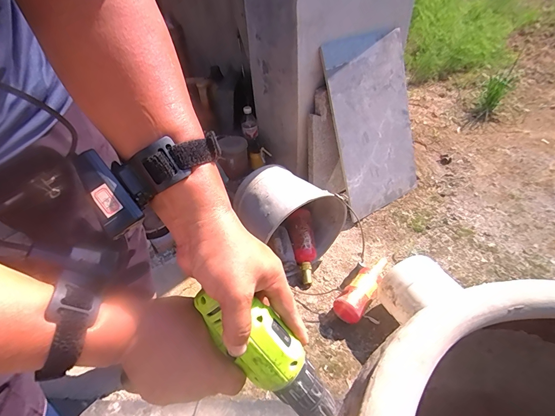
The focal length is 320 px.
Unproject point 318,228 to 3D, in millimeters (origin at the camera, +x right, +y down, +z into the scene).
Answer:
(136, 70, 1069)

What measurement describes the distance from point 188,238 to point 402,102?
43.90 inches

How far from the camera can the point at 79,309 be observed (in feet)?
0.792

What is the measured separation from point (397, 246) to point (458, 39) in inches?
67.12

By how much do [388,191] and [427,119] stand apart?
2.024ft

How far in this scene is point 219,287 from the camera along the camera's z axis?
0.256 meters

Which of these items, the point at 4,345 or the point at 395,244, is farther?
the point at 395,244

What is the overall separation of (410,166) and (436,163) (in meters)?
0.187

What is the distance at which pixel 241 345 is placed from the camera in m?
0.275

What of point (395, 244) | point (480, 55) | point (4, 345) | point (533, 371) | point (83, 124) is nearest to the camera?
point (4, 345)

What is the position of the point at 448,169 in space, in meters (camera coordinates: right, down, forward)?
(0.702, -0.158, 1.330)

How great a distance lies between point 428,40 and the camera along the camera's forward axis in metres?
2.039

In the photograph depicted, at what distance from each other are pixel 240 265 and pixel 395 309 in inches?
25.76

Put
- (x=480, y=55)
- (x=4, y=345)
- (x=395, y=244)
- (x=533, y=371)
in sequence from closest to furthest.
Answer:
(x=4, y=345) < (x=533, y=371) < (x=395, y=244) < (x=480, y=55)

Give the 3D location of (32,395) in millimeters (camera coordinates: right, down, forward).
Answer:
(-391, 300, 495)

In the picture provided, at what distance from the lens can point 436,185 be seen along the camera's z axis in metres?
1.256

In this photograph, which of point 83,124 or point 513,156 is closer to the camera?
point 83,124

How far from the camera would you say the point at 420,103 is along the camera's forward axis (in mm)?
1719

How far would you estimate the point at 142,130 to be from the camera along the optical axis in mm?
248

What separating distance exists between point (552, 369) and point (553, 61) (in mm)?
2175

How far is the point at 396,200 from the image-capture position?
4.014ft

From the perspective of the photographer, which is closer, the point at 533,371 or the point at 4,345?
the point at 4,345

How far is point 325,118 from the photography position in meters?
1.060
